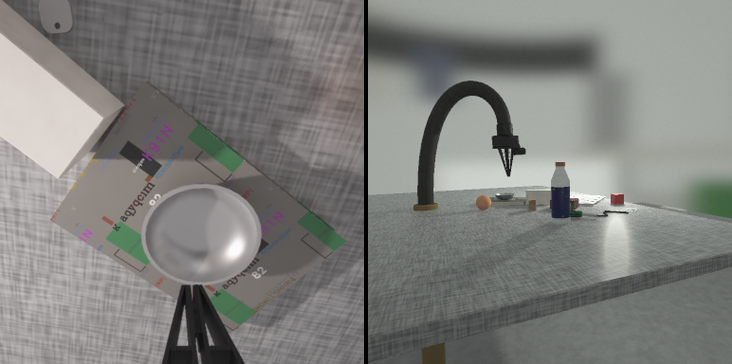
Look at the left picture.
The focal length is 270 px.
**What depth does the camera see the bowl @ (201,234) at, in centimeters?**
22.1 centimeters or so.

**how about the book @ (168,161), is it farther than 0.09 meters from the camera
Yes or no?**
Yes.

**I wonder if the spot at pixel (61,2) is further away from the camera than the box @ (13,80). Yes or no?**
Yes.

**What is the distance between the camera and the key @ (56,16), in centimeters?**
It's 17.8 centimeters away.

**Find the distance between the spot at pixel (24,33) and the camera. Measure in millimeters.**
156 millimeters or so.

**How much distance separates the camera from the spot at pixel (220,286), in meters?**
0.246 meters from the camera.

